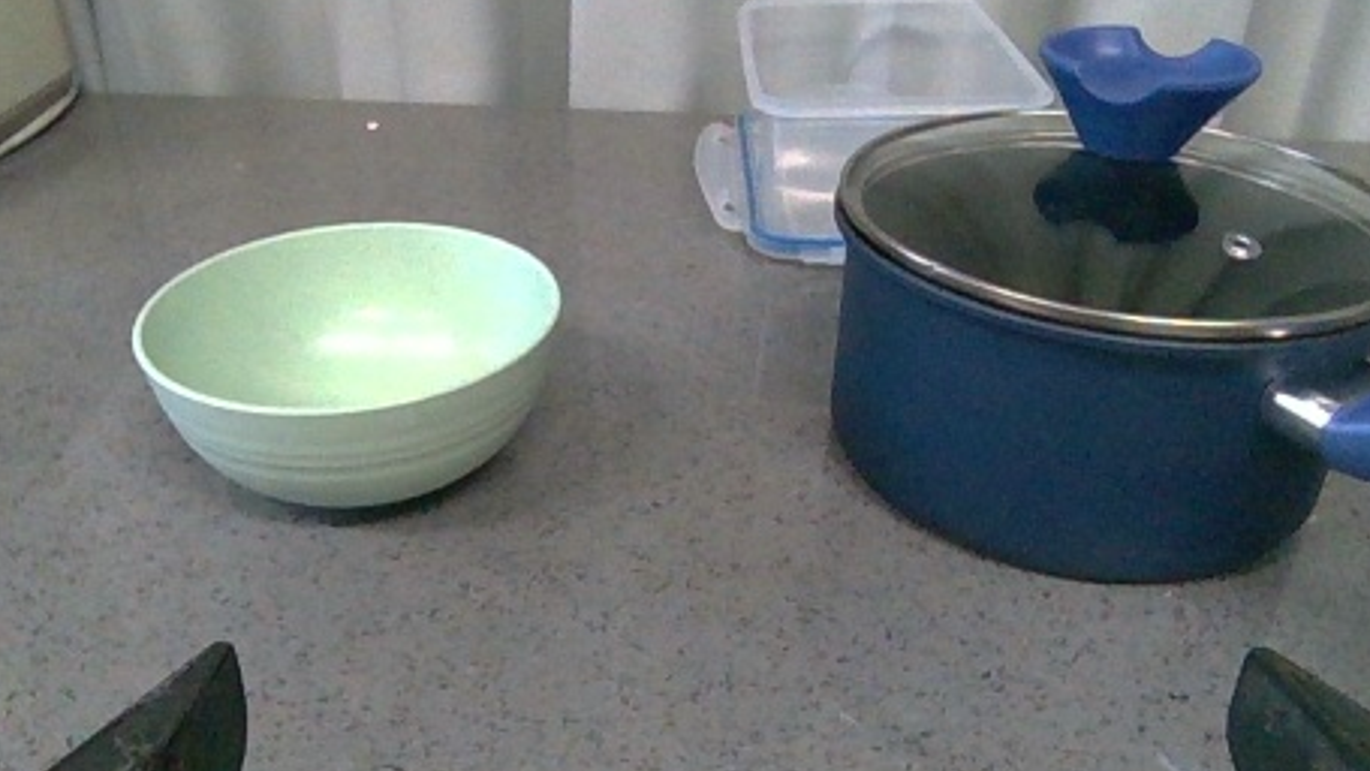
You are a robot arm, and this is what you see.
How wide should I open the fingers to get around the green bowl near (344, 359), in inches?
I'd say 5 inches.
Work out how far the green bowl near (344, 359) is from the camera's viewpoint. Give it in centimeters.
The green bowl near (344, 359) sits about 43 centimeters away.
